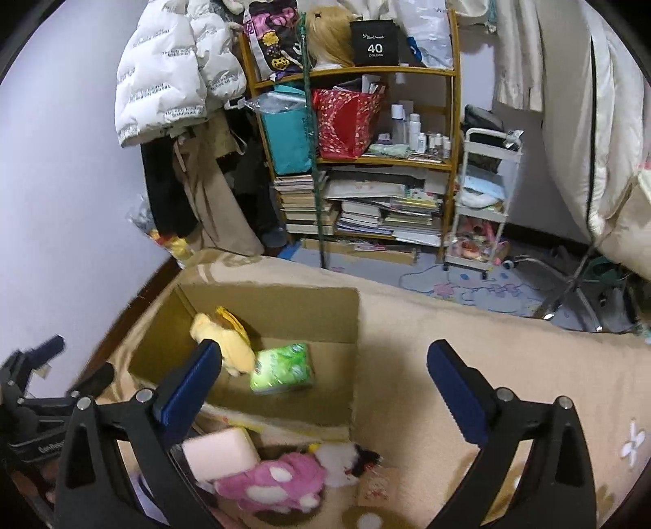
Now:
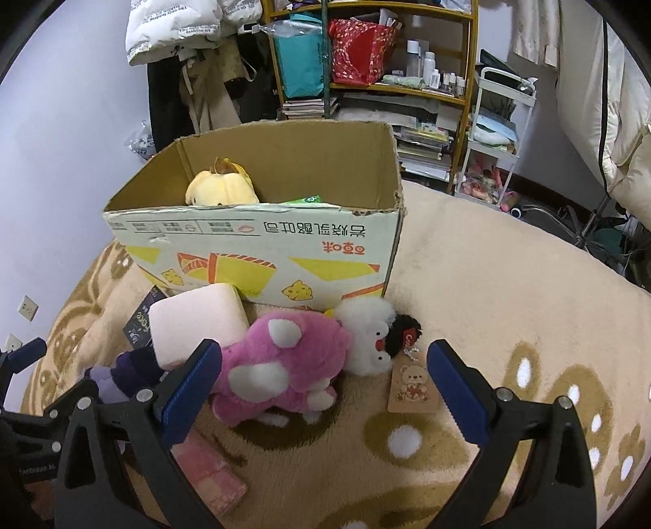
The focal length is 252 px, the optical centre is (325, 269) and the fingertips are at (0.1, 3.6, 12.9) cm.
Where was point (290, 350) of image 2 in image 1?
[286, 482]
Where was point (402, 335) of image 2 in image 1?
[363, 466]
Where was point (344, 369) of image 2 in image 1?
[324, 485]
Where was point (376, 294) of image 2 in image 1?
[344, 442]
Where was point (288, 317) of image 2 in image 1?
[283, 466]
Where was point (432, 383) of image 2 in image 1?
[390, 489]
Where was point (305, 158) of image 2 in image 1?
[289, 312]
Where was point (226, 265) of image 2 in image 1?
[235, 419]
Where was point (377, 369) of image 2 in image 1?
[348, 483]
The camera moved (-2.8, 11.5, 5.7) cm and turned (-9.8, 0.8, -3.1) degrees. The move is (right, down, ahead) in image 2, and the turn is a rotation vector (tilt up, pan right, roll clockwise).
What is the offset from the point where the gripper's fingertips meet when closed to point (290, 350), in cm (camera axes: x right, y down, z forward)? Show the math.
Match in image 1: (286, 482)
Lens distortion: too large to triangulate
Depth by eye: about 13.9 cm
Right of the camera = (x - centre x) * depth / focal length = (290 - 325) * 13.9 / 252 = -1.9 cm
Down from the camera = (y - centre y) * depth / focal length = (350 - 269) * 13.9 / 252 = 4.5 cm
From the fingertips = (right, down, depth) - fingertips = (-1.9, 4.5, 13.9) - (0.1, 3.6, 12.9) = (-2.0, 0.9, 1.0) cm
If I closed now, would that point be between the fingertips? maybe
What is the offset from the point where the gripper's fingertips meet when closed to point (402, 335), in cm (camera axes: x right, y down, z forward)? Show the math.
Match in image 1: (363, 466)
Lens distortion: too large to triangulate
Depth by eye: about 16.5 cm
Right of the camera: about 5.4 cm
Down from the camera: about 4.6 cm
From the fingertips = (right, down, depth) - fingertips = (5.4, 4.6, 16.5) - (0.1, 3.6, 12.9) = (5.3, 1.0, 3.6) cm
If I closed now, would that point be between the fingertips? no
